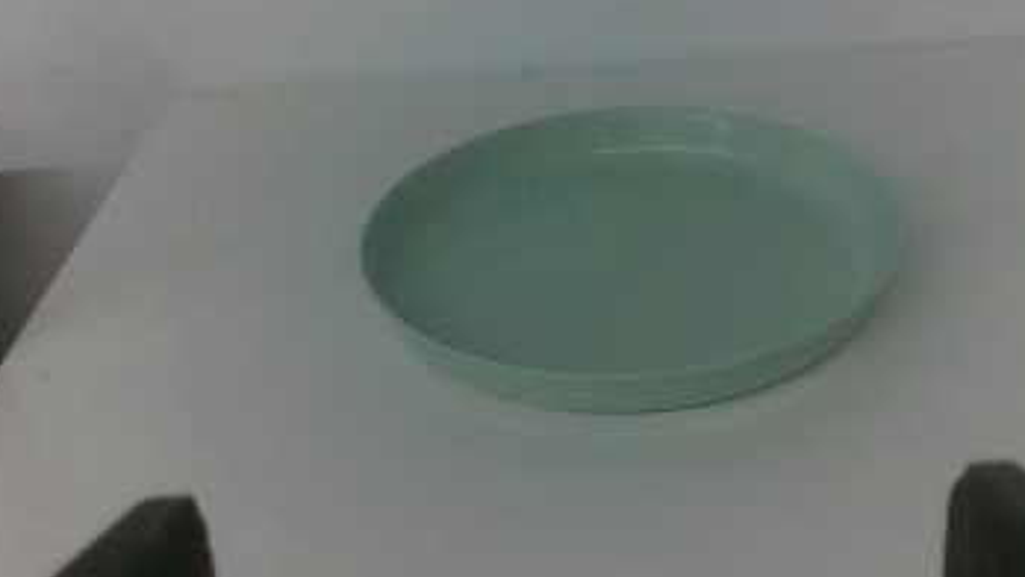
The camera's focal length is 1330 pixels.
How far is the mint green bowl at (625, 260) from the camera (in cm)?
45.9
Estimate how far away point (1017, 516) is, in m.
0.103
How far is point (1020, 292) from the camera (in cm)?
44.8
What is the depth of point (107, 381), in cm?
44.5
